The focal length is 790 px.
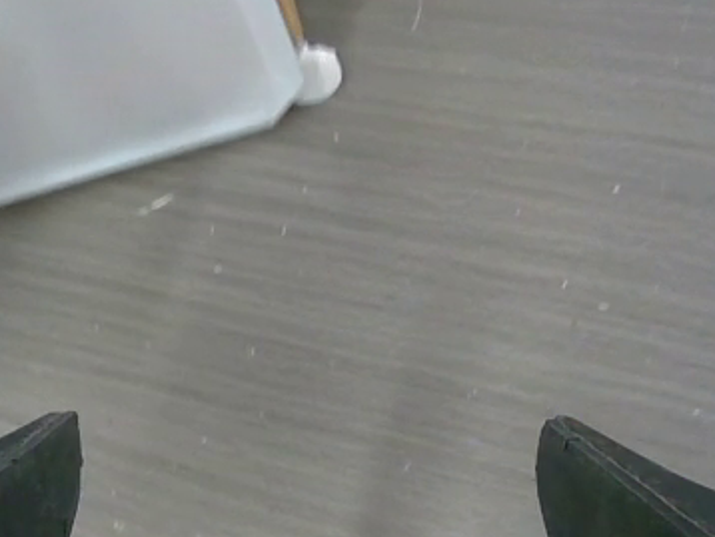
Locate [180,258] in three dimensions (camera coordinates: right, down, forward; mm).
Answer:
(-101, -5, 444)

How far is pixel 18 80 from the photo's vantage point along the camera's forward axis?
1.293 feet

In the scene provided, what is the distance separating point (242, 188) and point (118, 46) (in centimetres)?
10.4

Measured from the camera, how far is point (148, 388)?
41.6 centimetres

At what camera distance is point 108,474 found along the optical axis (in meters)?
0.402

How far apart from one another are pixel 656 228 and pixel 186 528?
27.7 cm

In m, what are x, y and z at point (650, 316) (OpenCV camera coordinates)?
(0.139, 0.023, 0.380)

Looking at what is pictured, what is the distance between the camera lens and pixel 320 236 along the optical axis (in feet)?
1.416

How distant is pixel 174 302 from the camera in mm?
434

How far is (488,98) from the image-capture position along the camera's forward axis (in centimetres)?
44.4

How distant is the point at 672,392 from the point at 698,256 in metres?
0.069

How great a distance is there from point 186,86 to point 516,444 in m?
0.250

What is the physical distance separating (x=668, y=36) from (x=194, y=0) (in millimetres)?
249

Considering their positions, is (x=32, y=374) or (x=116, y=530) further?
(x=32, y=374)

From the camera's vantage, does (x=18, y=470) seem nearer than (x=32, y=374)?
Yes

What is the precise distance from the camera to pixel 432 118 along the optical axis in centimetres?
44.6

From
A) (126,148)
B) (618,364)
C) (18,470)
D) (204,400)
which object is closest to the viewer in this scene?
(18,470)

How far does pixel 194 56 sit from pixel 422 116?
128 mm

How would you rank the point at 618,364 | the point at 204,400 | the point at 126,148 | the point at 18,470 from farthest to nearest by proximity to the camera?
the point at 126,148, the point at 204,400, the point at 618,364, the point at 18,470

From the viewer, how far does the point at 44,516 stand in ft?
0.407

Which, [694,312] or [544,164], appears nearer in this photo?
[694,312]

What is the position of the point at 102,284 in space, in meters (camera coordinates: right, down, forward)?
(-0.147, 0.009, 0.448)

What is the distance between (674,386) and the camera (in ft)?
1.198
